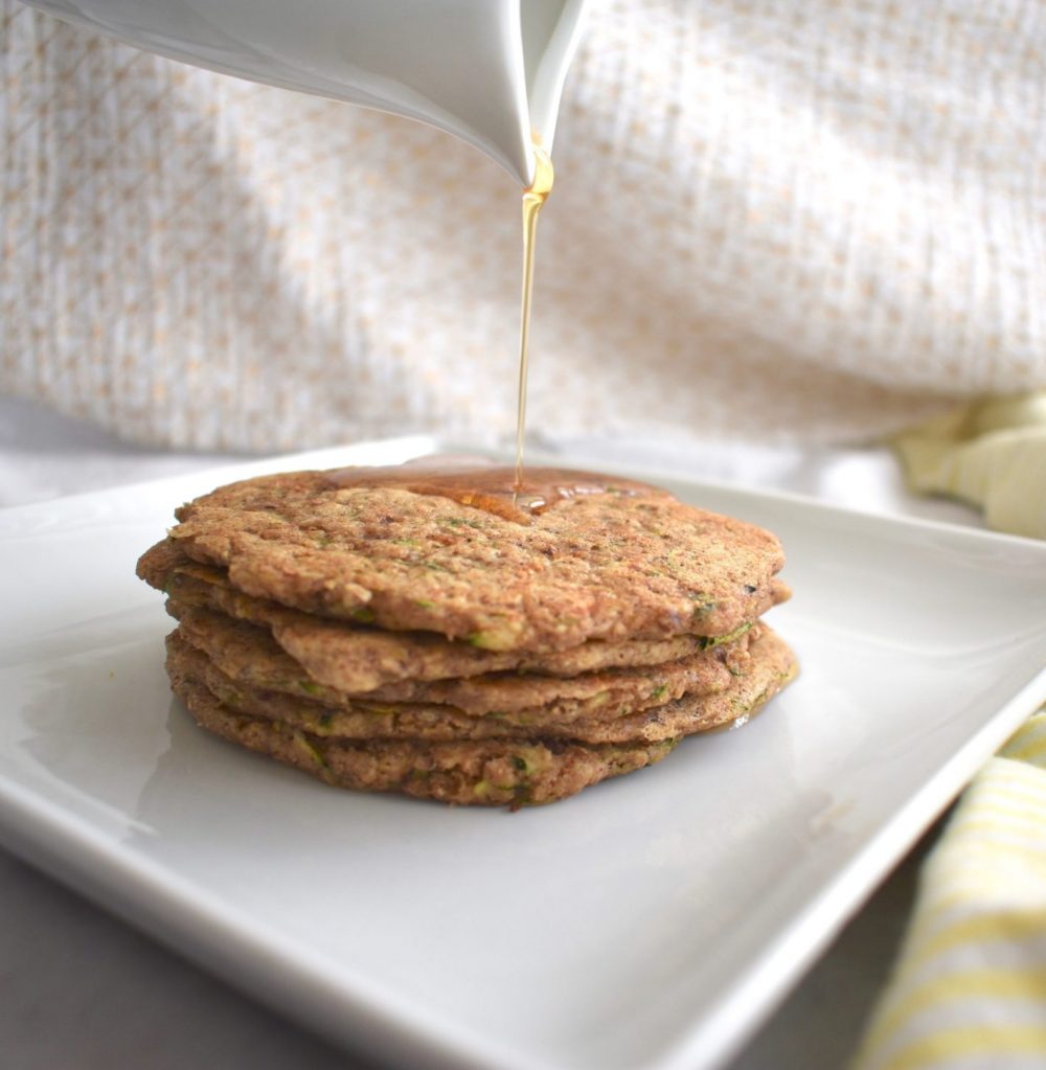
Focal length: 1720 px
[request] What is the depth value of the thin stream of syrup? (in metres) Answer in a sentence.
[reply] The thin stream of syrup lies at roughly 0.318m from the camera.
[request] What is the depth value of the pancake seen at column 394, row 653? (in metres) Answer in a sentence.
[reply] The pancake seen at column 394, row 653 lies at roughly 0.251m from the camera.
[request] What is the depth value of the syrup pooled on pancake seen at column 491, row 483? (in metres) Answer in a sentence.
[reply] The syrup pooled on pancake seen at column 491, row 483 lies at roughly 0.311m from the camera.
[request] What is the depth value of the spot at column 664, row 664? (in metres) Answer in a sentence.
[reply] The spot at column 664, row 664 lies at roughly 0.275m from the camera.
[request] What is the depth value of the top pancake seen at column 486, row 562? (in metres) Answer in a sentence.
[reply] The top pancake seen at column 486, row 562 lies at roughly 0.272m from the camera.
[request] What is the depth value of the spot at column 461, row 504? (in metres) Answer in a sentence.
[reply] The spot at column 461, row 504 lies at roughly 0.303m from the camera.
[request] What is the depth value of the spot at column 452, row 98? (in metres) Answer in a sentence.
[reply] Seen from the camera, the spot at column 452, row 98 lies at a depth of 0.269m.
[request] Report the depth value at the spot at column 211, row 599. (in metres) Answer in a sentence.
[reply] From the lens, the spot at column 211, row 599 is about 0.279m away.
